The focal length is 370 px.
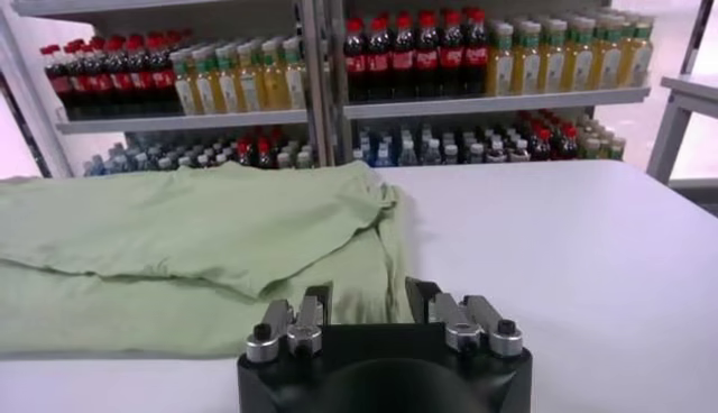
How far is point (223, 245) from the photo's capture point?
0.336 metres

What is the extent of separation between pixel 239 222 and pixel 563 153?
1077mm

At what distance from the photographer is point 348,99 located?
3.768 feet

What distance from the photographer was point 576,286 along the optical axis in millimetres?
261

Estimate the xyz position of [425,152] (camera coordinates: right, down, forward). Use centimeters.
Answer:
(19.7, -18.6, 118.1)

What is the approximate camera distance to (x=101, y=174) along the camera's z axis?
1.326m

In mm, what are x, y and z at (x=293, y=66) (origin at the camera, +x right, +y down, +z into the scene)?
(-211, -433, 1117)

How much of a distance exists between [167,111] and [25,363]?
1.150 meters

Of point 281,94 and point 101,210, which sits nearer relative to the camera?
point 101,210

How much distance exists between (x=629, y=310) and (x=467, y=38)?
3.257ft

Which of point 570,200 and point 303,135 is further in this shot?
point 303,135

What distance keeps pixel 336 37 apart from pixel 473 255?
968mm

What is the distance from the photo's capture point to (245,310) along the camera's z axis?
0.855 feet

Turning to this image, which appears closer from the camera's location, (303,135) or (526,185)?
(526,185)

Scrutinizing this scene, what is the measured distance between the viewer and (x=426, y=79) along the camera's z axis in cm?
110.4

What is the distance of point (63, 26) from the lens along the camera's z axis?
168.1 centimetres

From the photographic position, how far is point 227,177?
47.6 centimetres

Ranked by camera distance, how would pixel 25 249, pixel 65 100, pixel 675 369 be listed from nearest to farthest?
1. pixel 675 369
2. pixel 25 249
3. pixel 65 100

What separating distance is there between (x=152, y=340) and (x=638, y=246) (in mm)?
368

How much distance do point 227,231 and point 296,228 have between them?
0.068m

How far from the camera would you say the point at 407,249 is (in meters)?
0.313

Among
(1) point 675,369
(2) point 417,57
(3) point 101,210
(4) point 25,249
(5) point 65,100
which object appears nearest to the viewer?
(1) point 675,369

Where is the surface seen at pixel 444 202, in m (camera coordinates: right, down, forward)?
(0.084, -0.009, 0.384)
